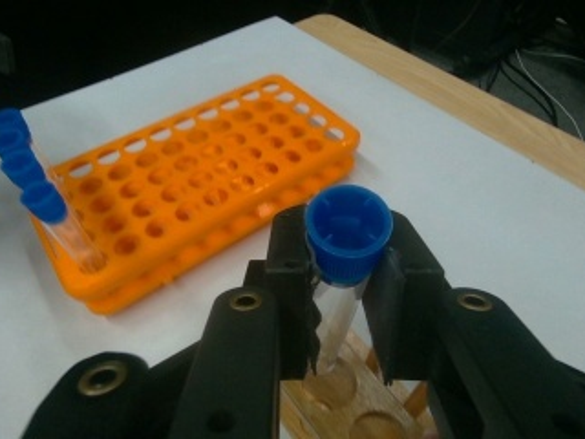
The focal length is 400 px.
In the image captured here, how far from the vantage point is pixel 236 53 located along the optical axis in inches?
19.86

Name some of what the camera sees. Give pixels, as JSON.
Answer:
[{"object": "clear blue-capped plastic test tube", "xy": [346, 240]}]

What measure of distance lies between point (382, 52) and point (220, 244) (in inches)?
15.43

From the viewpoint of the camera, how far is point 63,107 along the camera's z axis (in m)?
0.438

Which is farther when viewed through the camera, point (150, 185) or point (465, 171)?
point (465, 171)

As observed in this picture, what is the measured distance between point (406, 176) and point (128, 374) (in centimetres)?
33.6

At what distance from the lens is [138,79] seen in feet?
1.547

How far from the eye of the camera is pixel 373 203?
0.080 metres

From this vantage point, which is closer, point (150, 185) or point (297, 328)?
point (297, 328)

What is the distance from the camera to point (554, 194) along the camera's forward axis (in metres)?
0.344

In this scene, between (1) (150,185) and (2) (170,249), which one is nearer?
(2) (170,249)

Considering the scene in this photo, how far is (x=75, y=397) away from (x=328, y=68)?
480mm

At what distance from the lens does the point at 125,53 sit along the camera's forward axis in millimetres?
1136

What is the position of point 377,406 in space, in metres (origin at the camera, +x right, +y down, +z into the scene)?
(0.034, 0.076, 0.160)

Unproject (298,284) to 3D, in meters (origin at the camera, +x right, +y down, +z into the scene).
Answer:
(0.001, 0.012, 0.074)

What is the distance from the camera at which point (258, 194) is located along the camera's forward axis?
0.945ft

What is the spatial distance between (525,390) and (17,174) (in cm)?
22.5

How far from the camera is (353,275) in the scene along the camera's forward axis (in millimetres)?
83
